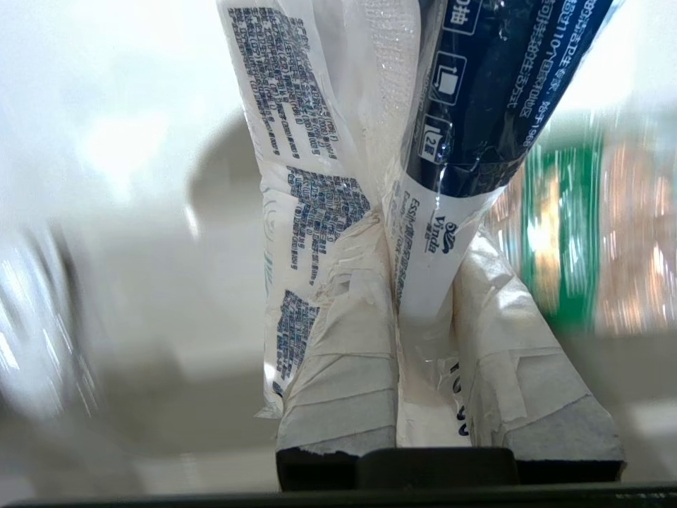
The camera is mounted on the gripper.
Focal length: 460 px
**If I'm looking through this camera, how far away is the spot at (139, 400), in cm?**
Approx. 53.1 cm

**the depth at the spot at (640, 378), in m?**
Approx. 0.381 m

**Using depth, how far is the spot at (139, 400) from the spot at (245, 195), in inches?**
Approx. 10.7 in

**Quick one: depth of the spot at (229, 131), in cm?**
Approx. 41.3 cm

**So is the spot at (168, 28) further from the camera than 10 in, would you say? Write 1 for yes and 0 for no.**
1

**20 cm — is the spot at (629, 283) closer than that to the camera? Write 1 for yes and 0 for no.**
0

